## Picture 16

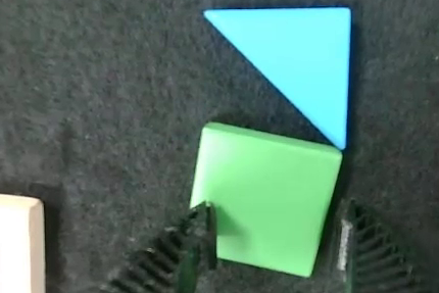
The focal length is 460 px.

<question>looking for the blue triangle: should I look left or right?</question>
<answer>right</answer>
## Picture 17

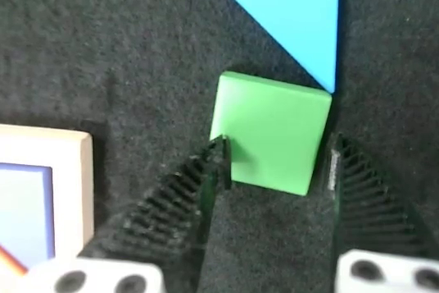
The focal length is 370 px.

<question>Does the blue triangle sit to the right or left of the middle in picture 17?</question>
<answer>right</answer>
